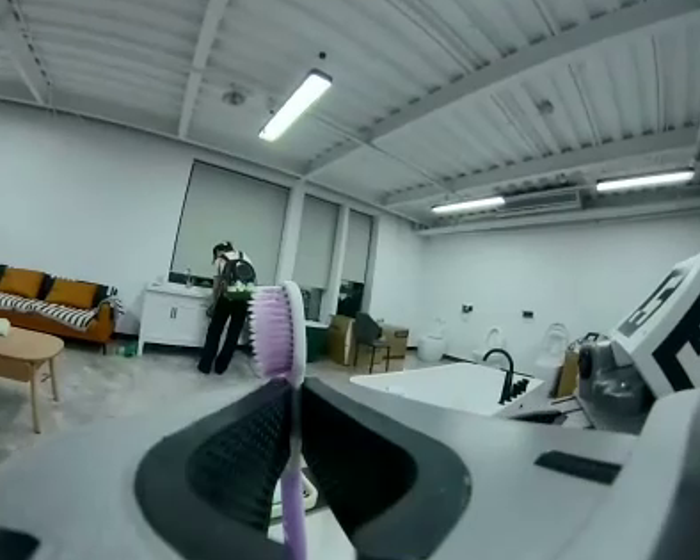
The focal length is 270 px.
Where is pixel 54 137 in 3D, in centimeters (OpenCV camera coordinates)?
(-354.5, -169.8, 175.0)

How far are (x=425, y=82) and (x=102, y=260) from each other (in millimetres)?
3985

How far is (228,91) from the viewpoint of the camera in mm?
1747

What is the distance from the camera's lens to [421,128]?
105.66 inches

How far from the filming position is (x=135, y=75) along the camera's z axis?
5.495 feet

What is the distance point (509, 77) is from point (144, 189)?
3.98 metres

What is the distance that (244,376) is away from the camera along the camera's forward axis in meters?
2.64

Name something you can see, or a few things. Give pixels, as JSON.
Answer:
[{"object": "purple toothbrush", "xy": [288, 479]}]

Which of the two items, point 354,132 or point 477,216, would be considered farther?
point 477,216

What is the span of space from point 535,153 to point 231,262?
367.9cm

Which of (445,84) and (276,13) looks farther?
(445,84)

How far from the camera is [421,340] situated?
5.05 meters

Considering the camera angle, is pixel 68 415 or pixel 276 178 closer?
pixel 68 415

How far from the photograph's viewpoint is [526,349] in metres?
4.24

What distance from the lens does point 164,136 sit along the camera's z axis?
8.924ft

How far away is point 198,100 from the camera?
2224 millimetres

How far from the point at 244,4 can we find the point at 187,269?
119.57 inches

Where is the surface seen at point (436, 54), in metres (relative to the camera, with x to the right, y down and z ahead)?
(0.748, -1.686, 1.660)
